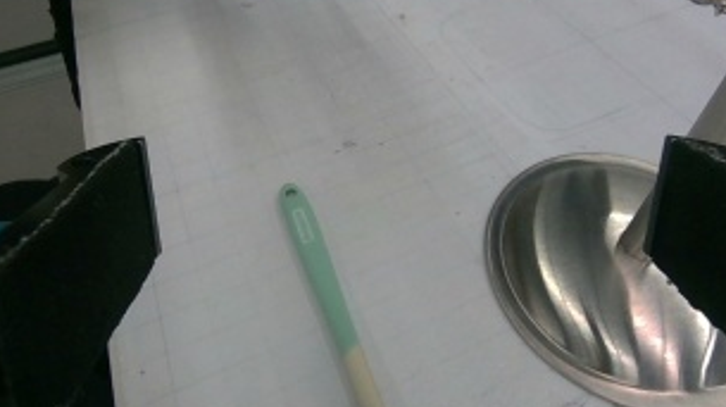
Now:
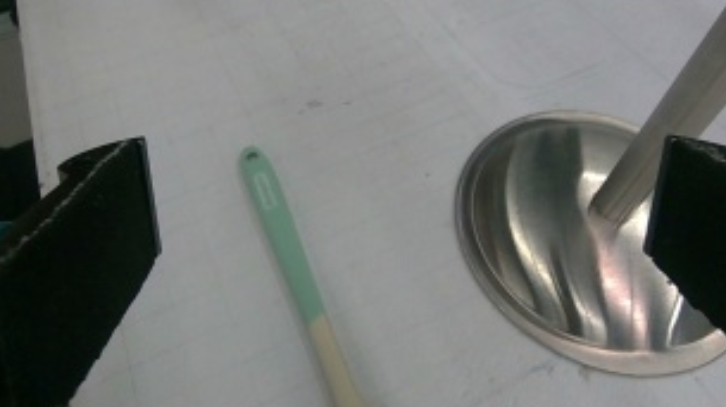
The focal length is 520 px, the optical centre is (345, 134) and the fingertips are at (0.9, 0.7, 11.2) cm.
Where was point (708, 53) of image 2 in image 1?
[725, 96]
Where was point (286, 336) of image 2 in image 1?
[322, 365]
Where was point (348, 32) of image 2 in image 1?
[381, 76]
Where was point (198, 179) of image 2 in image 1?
[240, 213]
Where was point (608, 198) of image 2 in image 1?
[634, 237]
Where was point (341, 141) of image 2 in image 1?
[375, 180]
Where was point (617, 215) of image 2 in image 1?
[645, 254]
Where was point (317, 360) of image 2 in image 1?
[351, 390]
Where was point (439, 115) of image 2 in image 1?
[468, 156]
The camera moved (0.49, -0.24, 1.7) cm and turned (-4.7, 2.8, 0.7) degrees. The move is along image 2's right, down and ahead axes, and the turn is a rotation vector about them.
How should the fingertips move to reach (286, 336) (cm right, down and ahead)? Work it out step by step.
Match in image 1: (322, 365)
Lens distortion: small
Without the rotation = (322, 365) rotated by (4.7, -2.8, -0.7) degrees = (300, 317)
Shift in y = 317 - 336 = -19 px
Pixels from centre = 317 - 134 = 183 px
Depth = (focal length * move down - pixels from centre * move ahead) / shift = (520 * (-0.24) - 183 * 1.7) / (-19) = (-124.8 - 311.1) / (-19) = -435.9 / (-19) = 22.9 cm
Right of the camera = (x - centre x) * depth / focal length = (286 - 345) * 22.9 / 520 = -2.6 cm
Down from the camera = (y - centre y) * depth / focal length = (336 - 134) * 22.9 / 520 = 8.9 cm
From the fingertips = (right, down, depth) - fingertips = (-2.6, 8.9, 22.9) - (0.9, 0.7, 11.2) = (-3.5, 8.2, 11.7) cm
Between the fingers? no
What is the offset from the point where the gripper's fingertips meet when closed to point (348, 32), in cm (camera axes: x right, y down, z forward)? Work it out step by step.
Match in image 1: (381, 76)
Lens distortion: small
Without the rotation = (381, 76) rotated by (4.7, -2.8, -0.7) degrees = (355, 32)
Shift in x = 355 - 348 = 7 px, too small to triangulate
Estimated depth ~ 36.3 cm
Right of the camera = (x - centre x) * depth / focal length = (348 - 345) * 36.3 / 520 = 0.2 cm
Down from the camera = (y - centre y) * depth / focal length = (32 - 134) * 36.3 / 520 = -7.1 cm
From the fingertips = (right, down, depth) - fingertips = (0.2, -7.1, 36.3) - (0.9, 0.7, 11.2) = (-0.7, -7.8, 25.1) cm
Between the fingers? no
